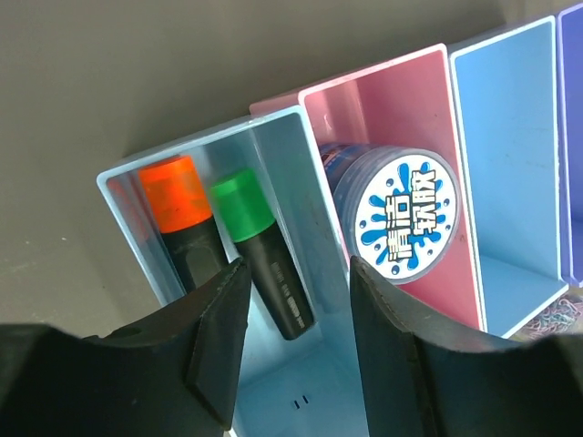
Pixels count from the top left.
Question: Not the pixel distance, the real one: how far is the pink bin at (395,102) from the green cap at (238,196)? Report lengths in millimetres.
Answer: Roughly 97 mm.

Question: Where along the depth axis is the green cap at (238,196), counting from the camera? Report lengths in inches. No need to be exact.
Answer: Roughly 7 in.

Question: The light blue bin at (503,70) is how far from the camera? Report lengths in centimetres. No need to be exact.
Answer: Roughly 20 cm.

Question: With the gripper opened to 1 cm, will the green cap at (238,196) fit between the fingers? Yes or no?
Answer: No.

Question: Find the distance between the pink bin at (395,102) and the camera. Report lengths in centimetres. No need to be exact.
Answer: Roughly 19 cm.

